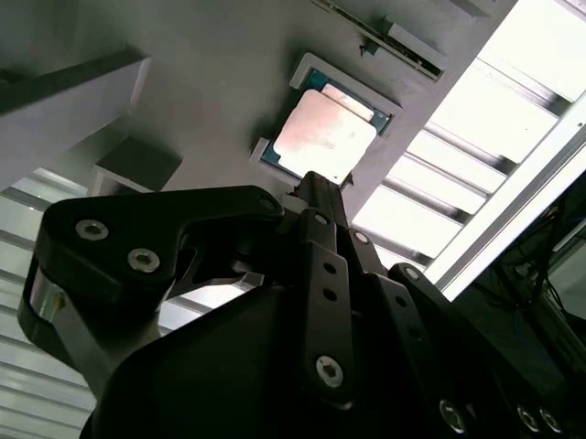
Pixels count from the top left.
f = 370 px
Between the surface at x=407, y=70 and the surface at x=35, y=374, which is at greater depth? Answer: surface at x=35, y=374
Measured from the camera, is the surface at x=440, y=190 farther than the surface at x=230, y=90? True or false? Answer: true
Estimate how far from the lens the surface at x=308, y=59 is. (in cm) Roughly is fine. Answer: 17
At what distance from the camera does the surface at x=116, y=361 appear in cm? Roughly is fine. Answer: 6
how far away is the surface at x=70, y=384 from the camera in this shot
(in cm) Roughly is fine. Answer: 35
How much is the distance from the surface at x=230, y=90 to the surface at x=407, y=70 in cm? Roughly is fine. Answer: 9
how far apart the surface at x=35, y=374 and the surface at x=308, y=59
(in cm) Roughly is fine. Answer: 38
